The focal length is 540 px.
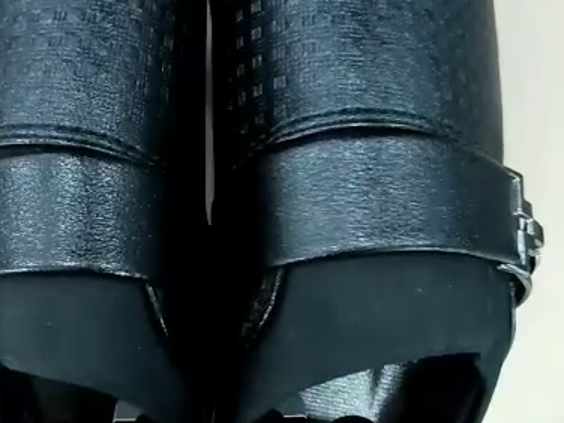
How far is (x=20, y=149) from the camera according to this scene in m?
0.090

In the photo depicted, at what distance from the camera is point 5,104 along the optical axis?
9.1cm

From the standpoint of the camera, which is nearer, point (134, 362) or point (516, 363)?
point (134, 362)

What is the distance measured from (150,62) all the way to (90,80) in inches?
0.53

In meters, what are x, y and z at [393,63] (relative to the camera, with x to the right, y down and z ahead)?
(0.022, -0.028, 0.100)

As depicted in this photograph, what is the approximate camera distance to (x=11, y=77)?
0.298 ft

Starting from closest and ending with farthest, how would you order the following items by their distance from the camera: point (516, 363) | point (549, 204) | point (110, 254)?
point (110, 254)
point (549, 204)
point (516, 363)

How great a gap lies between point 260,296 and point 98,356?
1.22 inches

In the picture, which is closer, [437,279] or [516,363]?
[437,279]

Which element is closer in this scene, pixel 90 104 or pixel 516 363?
pixel 90 104

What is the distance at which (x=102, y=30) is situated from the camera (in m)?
0.096

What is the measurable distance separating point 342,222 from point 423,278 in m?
0.018

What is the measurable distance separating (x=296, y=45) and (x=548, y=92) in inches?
7.56

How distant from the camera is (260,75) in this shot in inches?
4.14

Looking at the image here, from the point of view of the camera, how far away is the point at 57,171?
0.090 m

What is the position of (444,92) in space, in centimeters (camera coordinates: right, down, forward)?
(3.3, -2.3, 10.4)

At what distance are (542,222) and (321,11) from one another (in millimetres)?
211

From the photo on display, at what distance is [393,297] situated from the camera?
0.093 m

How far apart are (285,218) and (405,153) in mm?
25

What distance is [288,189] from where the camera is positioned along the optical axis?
99 millimetres

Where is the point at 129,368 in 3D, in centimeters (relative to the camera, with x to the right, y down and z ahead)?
(-2.7, 2.8, 9.1)

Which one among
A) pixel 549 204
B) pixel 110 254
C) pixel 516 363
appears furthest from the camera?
pixel 516 363

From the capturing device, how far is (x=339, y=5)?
0.100 m
